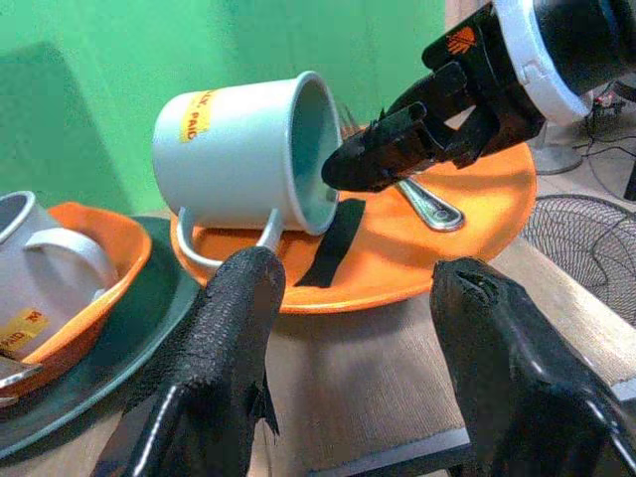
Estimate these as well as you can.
1. Which is at a greater distance from the camera, point (x=12, y=153) or point (x=486, y=231)?
Point (x=12, y=153)
2. Which is closest to the camera between point (x=527, y=105) and point (x=528, y=277)?
Point (x=527, y=105)
3. farther from camera: point (x=42, y=156) or point (x=460, y=35)?
Point (x=42, y=156)
4. how far apart point (x=42, y=156) and point (x=486, y=231)
Roughly is fine.
Roughly 404 mm
5. Are the camera and point (x=140, y=195) less than 1000 mm apart?
Yes
